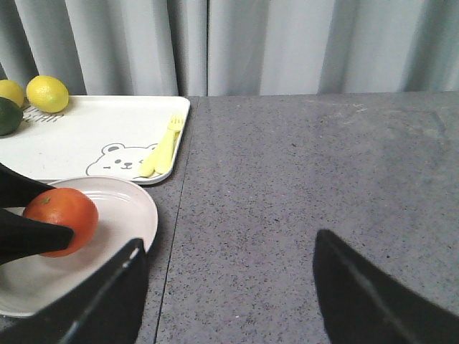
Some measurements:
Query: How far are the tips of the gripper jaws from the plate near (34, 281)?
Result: 33.5 centimetres
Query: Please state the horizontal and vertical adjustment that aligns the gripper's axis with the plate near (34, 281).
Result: left 20.4 centimetres, down 17.2 centimetres
